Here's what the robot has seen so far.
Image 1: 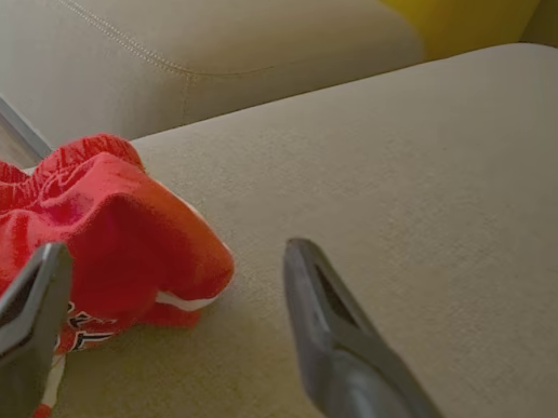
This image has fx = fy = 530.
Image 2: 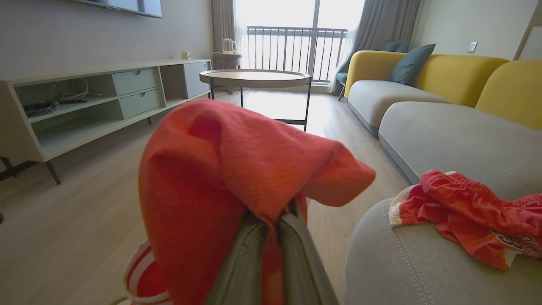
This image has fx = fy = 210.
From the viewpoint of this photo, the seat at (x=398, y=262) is 32.0 centimetres away.
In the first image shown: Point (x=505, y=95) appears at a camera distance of 55.6 centimetres.
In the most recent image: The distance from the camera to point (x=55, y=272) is 63.2 centimetres.
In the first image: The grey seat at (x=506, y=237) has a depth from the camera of 35.8 centimetres.
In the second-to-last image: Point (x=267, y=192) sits 34.3 centimetres from the camera.
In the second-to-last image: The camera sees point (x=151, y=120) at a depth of 58.0 centimetres.
